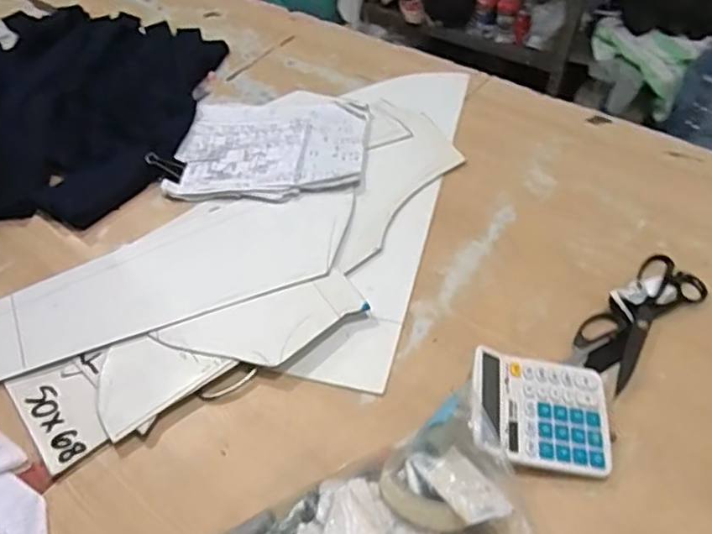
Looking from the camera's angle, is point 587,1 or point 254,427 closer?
point 254,427

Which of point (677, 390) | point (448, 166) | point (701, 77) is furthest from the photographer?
point (701, 77)

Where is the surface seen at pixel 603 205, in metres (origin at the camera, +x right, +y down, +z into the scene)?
(0.344, -0.086, 0.859)

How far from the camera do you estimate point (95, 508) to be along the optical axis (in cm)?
61.3

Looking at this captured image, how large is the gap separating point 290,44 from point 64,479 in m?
0.853

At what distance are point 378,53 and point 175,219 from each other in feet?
1.625

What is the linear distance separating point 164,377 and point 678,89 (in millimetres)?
1768

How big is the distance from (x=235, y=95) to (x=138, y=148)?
20.0cm

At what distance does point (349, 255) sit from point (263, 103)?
1.287 feet

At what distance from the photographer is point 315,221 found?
0.837 metres

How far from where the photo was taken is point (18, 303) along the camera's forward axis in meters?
0.788

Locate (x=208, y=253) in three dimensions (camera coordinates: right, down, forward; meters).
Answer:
(-0.197, -0.019, 0.813)

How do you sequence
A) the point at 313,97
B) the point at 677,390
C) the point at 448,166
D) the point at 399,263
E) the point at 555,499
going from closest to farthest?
the point at 555,499 → the point at 677,390 → the point at 399,263 → the point at 448,166 → the point at 313,97

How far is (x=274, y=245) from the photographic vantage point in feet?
2.656

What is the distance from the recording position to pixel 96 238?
2.853 feet

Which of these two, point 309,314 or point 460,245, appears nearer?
point 309,314

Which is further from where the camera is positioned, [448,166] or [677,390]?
[448,166]

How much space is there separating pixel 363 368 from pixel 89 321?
13.66 inches

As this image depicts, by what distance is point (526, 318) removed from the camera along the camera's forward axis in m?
0.733

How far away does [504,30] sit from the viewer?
2.079 metres

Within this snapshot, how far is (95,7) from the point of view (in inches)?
53.00

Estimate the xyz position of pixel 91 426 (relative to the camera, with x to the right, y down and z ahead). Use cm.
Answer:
(-29.0, 17.5, 66.4)

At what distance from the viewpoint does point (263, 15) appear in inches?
49.07
